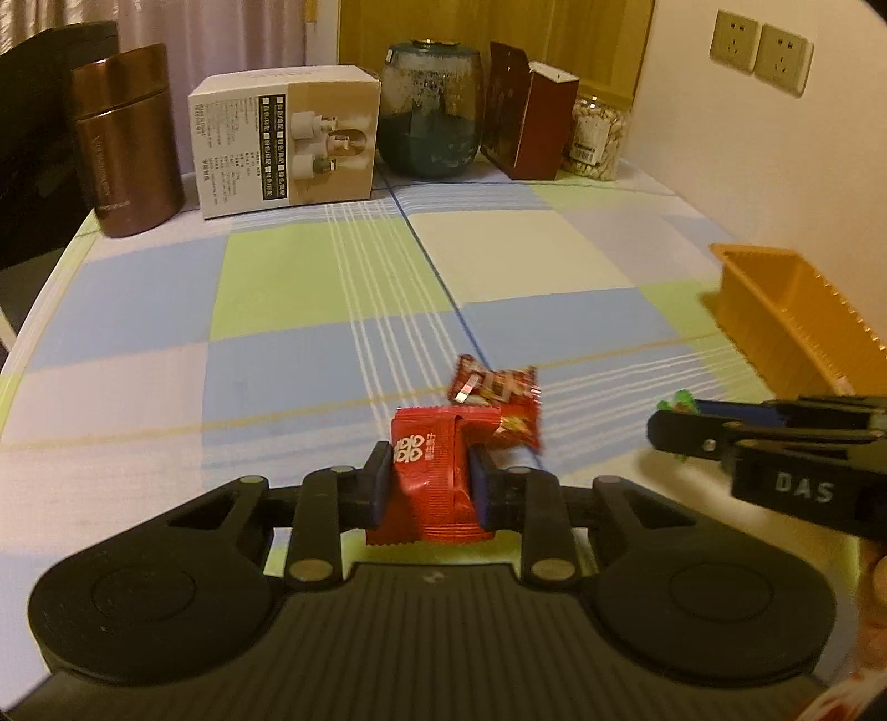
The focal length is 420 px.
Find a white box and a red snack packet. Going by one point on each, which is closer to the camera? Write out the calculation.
White box: at (281, 136), depth ≈ 33.8 cm
Red snack packet: at (513, 391), depth ≈ 23.8 cm
Compare the depths: 23.8 < 33.8
Closer: red snack packet
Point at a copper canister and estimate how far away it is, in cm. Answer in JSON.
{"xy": [121, 98], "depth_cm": 25.3}
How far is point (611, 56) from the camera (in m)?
0.512
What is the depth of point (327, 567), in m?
0.062
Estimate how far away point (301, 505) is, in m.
0.083
